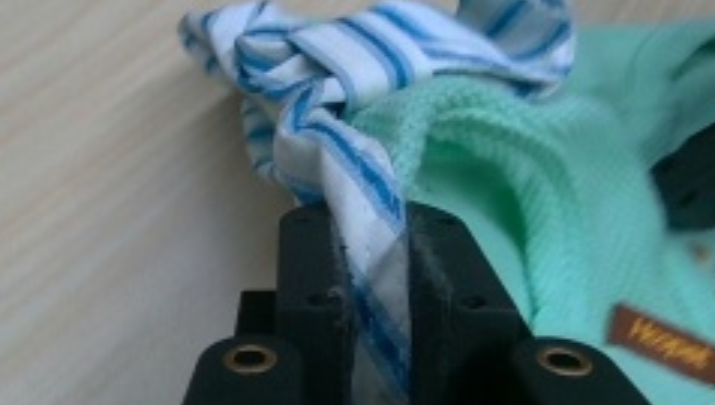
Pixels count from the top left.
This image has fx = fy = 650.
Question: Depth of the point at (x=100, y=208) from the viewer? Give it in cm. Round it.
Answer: Around 18 cm.

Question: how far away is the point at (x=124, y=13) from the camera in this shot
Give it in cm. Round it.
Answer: Approximately 22 cm.

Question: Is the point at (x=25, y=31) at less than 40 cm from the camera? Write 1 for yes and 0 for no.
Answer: 1

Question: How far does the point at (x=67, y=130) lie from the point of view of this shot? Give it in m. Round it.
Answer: 0.19 m from the camera.

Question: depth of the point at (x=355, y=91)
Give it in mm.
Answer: Maybe 124 mm.

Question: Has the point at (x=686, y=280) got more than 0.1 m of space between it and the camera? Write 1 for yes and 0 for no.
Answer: 1

